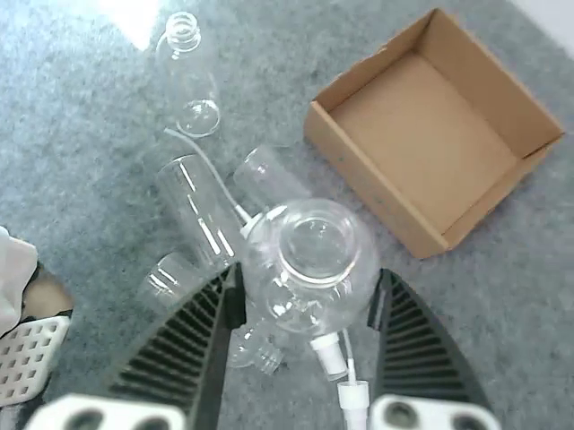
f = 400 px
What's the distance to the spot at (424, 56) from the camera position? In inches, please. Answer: That's 15.9 in.
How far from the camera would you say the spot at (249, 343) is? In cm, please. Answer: Roughly 31.0 cm from the viewpoint.
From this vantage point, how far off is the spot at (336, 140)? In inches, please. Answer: Estimated at 12.6 in.
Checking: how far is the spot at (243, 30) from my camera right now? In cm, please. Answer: That's 39.5 cm.
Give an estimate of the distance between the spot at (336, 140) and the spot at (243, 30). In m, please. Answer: Roughly 0.164 m in a straight line.
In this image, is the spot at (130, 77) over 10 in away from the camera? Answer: yes
